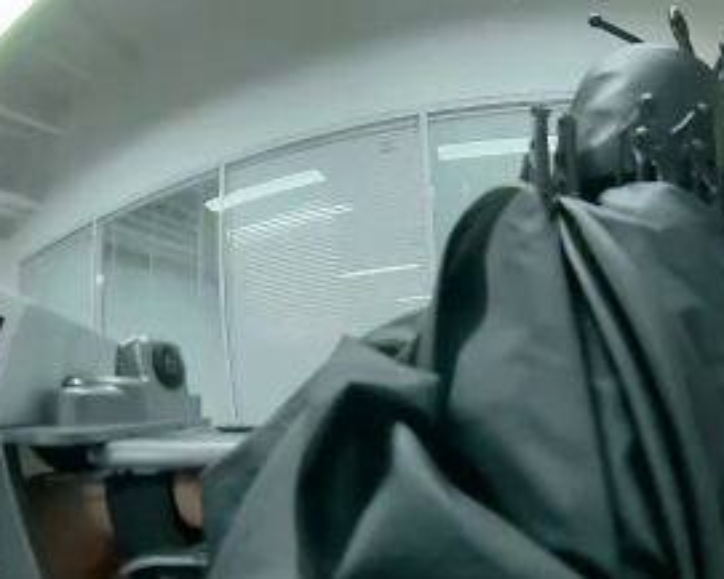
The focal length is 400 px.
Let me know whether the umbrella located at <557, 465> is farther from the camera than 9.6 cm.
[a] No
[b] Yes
a
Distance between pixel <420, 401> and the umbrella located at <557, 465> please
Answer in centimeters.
2.5 cm
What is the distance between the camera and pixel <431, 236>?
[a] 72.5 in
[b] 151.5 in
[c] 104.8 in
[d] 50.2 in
a
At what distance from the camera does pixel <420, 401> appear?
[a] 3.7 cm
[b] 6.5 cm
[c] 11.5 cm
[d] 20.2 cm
b
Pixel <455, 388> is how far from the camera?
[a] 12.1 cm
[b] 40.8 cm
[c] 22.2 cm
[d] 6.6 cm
d
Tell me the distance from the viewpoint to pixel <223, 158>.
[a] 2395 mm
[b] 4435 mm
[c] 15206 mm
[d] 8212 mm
a
